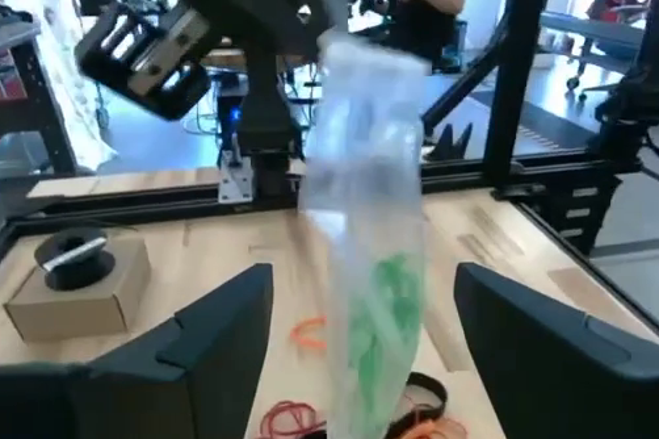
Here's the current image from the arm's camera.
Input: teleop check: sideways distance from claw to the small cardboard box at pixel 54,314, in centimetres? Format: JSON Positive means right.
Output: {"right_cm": -28.4}
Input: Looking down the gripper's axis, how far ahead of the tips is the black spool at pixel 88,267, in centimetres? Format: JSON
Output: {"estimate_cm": 28.8}
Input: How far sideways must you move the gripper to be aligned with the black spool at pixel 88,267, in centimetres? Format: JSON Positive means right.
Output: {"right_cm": -25.7}
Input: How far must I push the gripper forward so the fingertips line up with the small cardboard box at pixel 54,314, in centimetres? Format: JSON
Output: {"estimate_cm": 26.0}
